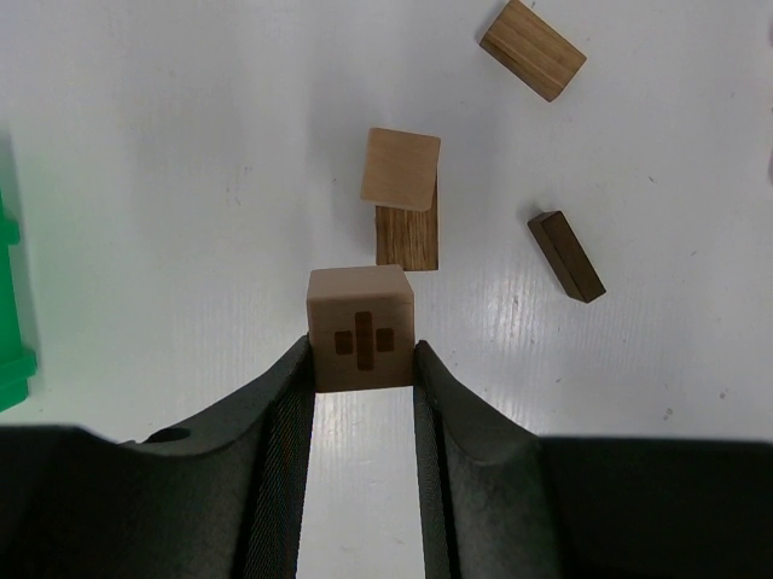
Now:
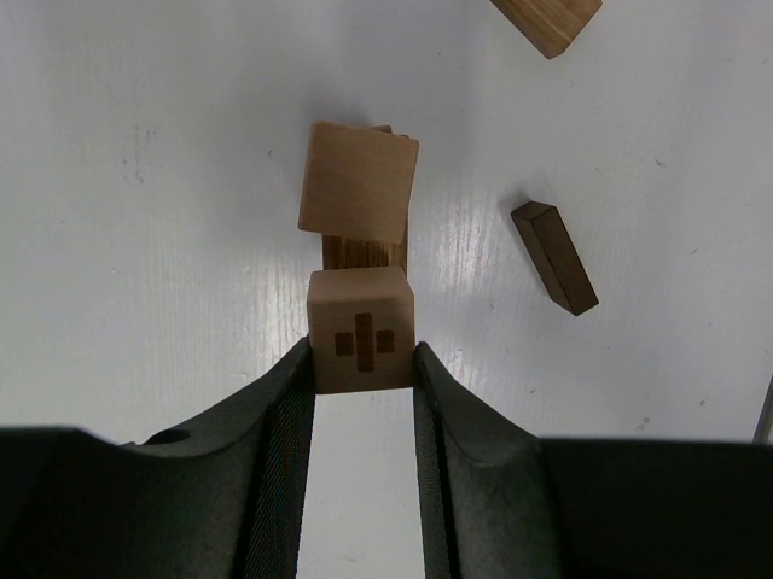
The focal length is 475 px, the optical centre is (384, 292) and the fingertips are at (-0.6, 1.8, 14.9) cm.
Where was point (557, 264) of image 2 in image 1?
[566, 258]
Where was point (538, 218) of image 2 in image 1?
[547, 221]
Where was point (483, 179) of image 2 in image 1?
[504, 196]
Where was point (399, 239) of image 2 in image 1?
[429, 205]
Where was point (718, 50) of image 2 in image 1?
[690, 88]
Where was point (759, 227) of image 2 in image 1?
[751, 231]
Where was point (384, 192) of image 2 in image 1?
[418, 172]
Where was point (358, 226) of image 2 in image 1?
[401, 196]
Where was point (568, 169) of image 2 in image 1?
[573, 186]
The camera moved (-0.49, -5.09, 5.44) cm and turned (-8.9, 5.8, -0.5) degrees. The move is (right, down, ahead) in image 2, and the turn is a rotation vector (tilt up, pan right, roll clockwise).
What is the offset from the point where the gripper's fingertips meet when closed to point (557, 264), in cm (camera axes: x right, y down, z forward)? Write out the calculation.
Match in image 1: (566, 258)
Lens distortion: small
Corrected for the turn = (566, 258) rotated by (8.9, -5.8, 0.5) degrees = (517, 186)
Parallax in y = 186 − 264 = -78 px
Pixels from centre = 186 − 292 = -106 px
Depth = (focal length × move down − pixels from centre × move ahead) / parallax = (475 × (-5.09) − (-106) × 5.44) / (-78) = (-2417.75 − (-576.64)) / (-78) = -1841.11 / (-78) = 23.6 cm
Right of the camera = (x − centre x) × depth / focal length = (557 − 384) × 23.6 / 475 = 8.6 cm
Down from the camera = (y − centre y) × depth / focal length = (264 − 292) × 23.6 / 475 = -1.4 cm
From the fingertips = (right, down, depth) − fingertips = (8.6, -1.4, 23.6) − (-0.6, 1.8, 14.9) = (9.2, -3.2, 8.7) cm
Would closing now pinch that exact spot? no
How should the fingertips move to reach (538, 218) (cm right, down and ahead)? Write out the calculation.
Match in image 1: (547, 221)
Lens distortion: small
Corrected for the turn = (547, 221) rotated by (8.9, -5.8, 0.5) degrees = (500, 148)
Parallax in y = 148 − 218 = -70 px
Pixels from centre = 148 − 292 = -144 px
Depth = (focal length × move down − pixels from centre × move ahead) / parallax = (475 × (-5.09) − (-144) × 5.44) / (-70) = (-2417.75 − (-783.36)) / (-70) = -1634.39 / (-70) = 23.3 cm
Right of the camera = (x − centre x) × depth / focal length = (538 − 384) × 23.3 / 475 = 7.6 cm
Down from the camera = (y − centre y) × depth / focal length = (218 − 292) × 23.3 / 475 = -3.6 cm
From the fingertips = (right, down, depth) − fingertips = (7.6, -3.6, 23.3) − (-0.6, 1.8, 14.9) = (8.2, -5.4, 8.4) cm
Would closing now pinch that exact spot? no
